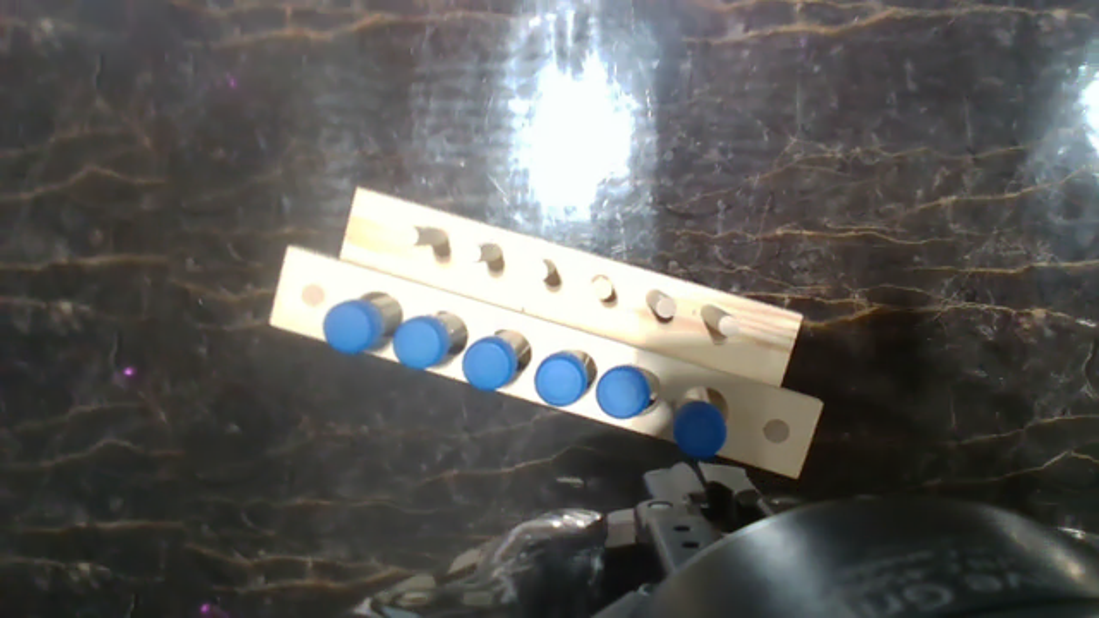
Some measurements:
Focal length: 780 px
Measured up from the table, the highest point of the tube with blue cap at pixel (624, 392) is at 114 millimeters.
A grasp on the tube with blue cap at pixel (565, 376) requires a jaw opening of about 26 millimeters.
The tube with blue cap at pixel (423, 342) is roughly 20 millimeters across.
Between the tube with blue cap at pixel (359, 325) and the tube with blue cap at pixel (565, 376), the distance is 83 millimeters.
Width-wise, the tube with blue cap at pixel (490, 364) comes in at 28 millimeters.
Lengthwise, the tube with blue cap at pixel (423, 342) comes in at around 31 millimeters.
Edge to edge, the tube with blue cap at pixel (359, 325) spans 20 millimeters.
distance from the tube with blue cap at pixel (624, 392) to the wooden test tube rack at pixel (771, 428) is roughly 71 millimeters
